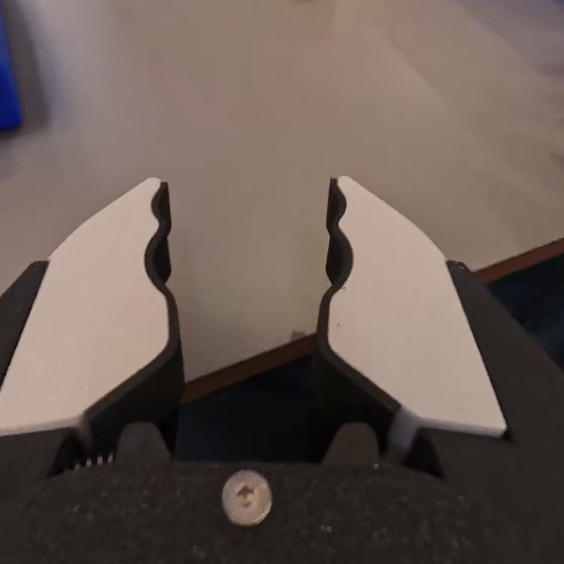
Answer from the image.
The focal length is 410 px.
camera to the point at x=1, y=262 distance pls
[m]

Roughly 0.179 m.

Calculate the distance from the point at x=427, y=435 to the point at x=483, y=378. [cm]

Roughly 1.5 cm.

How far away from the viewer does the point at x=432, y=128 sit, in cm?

Roughly 24.8 cm.

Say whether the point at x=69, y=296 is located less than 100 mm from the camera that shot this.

Yes.

